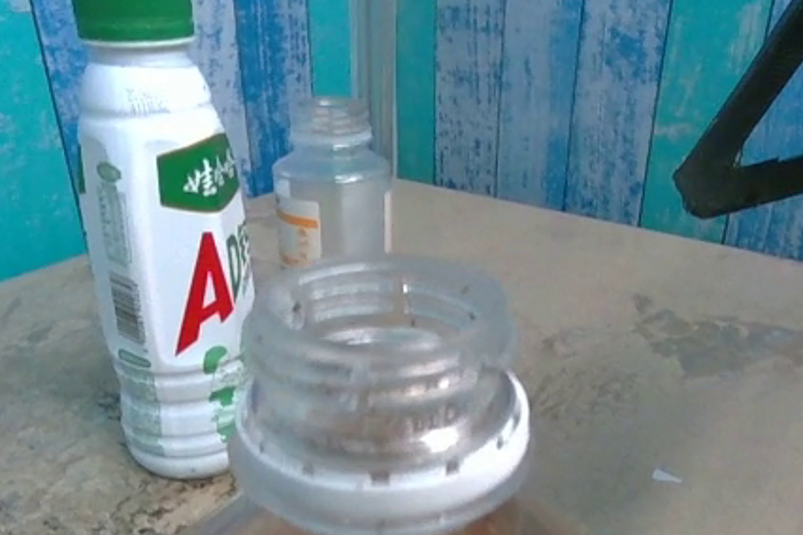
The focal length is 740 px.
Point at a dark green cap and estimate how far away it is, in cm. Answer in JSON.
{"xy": [132, 8], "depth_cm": 24.7}
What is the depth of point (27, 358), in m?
0.432
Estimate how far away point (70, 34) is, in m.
0.544
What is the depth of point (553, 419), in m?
0.386
